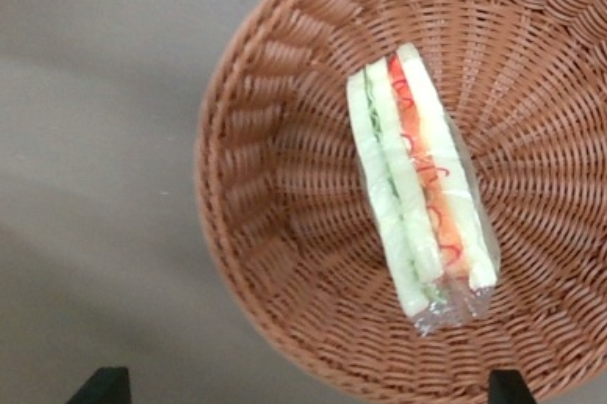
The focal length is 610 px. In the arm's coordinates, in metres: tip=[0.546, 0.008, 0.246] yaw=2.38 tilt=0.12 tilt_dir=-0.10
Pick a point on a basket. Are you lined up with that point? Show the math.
Basket: pixel (567, 152)
Spot straight below the gripper: (372, 175)
Offset right in the image ≈ 0.119 m
Offset up in the image ≈ 0.020 m
Image right, in the arm's axes = (cos(yaw), sin(yaw)) = (cos(2.38), sin(2.38)) = (-0.724, 0.690)
Image up, in the arm's axes = (-sin(yaw), cos(yaw)) = (-0.690, -0.724)
Move = offset right × image right + offset up × image up = 0.119 × (-0.724, 0.690) + 0.020 × (-0.690, -0.724) = (-0.100, 0.068) m
New position = tip + move = (0.546, 0.008) + (-0.100, 0.068) = (0.446, 0.076) m
Length of the move = √((-0.100)² + 0.068²) = 0.121 m
Lined up (within 0.02 m)? 0.121 ≥ 0.02, so no
